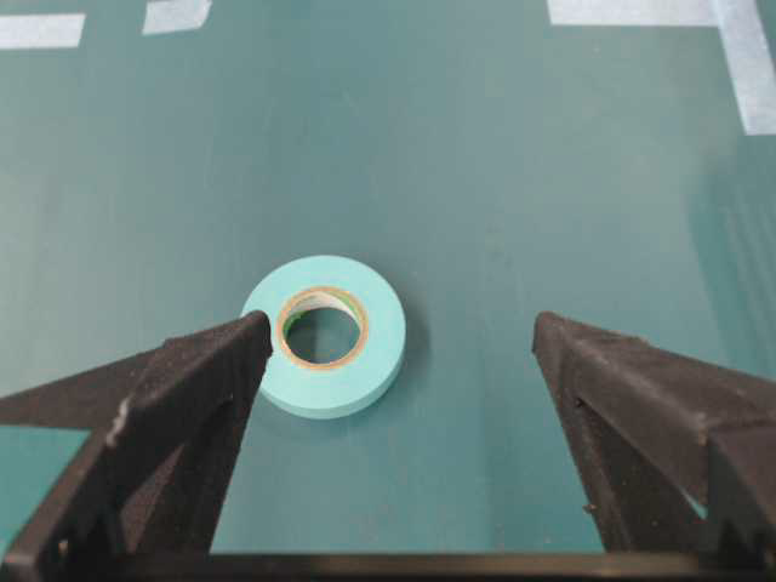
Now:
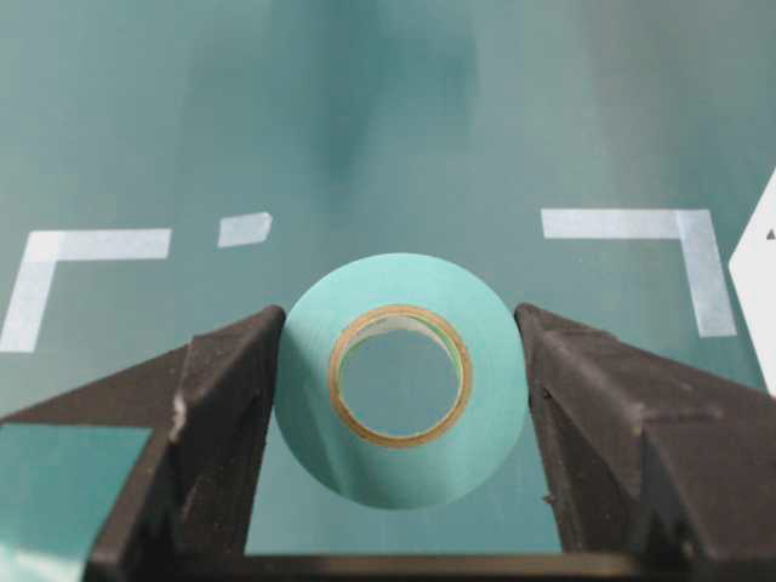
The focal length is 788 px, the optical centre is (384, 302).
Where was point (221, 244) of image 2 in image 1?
[146, 31]
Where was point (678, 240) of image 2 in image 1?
[716, 28]
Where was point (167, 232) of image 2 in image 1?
[81, 17]
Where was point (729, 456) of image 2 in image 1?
on the gripper
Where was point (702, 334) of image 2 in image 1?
[749, 131]
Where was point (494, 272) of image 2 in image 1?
[488, 62]
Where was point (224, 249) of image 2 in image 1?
[151, 36]
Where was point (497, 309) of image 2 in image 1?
moved
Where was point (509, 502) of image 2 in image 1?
[508, 326]
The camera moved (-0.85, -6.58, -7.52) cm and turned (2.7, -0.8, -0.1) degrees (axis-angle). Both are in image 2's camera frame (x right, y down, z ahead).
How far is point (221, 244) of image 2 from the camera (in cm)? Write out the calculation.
Same point in image 1: (146, 31)
Lens distortion: small
With the camera's turn undone = (146, 31) rotated by (-2.7, 0.8, 0.1) degrees = (162, 73)
Parallax in y = 73 - 244 = -171 px
Pixels from centre = 73 - 302 = -229 px
Depth = (focal length × move down - pixels from centre × move ahead) / parallax = (788 × (-6.58) - (-229) × (-7.52)) / (-171) = (-5185.04 - 1722.08) / (-171) = -6907.12 / (-171) = 40.4 cm
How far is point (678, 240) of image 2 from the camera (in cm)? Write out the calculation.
Same point in image 1: (716, 28)
Lens distortion: small
With the camera's turn undone = (716, 28) rotated by (-2.7, 0.8, 0.1) degrees = (724, 68)
Parallax in y = 68 - 240 = -172 px
Pixels from centre = 68 - 302 = -234 px
Depth = (focal length × move down - pixels from centre × move ahead) / parallax = (788 × (-6.58) - (-234) × (-7.52)) / (-172) = (-5185.04 - 1759.68) / (-172) = -6944.72 / (-172) = 40.4 cm
